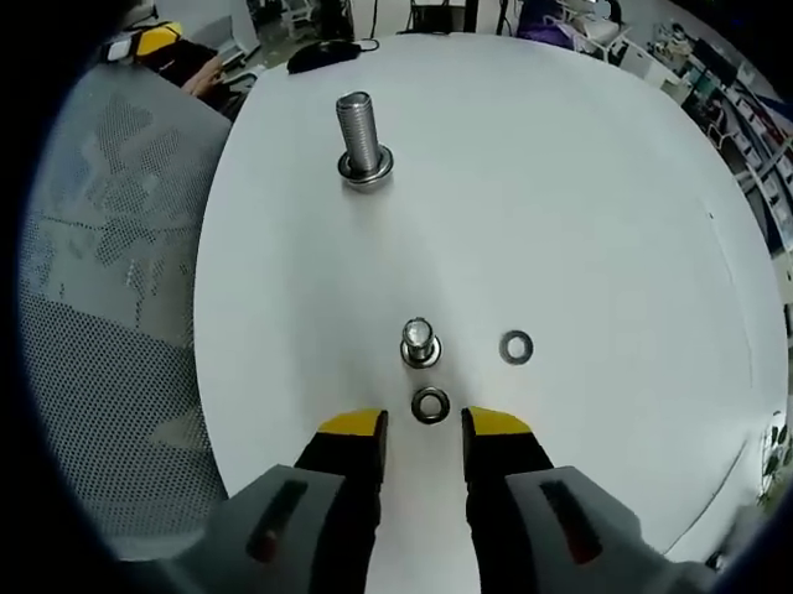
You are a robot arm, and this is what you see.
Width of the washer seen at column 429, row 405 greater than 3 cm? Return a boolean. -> False
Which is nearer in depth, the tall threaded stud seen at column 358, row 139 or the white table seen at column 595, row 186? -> The tall threaded stud
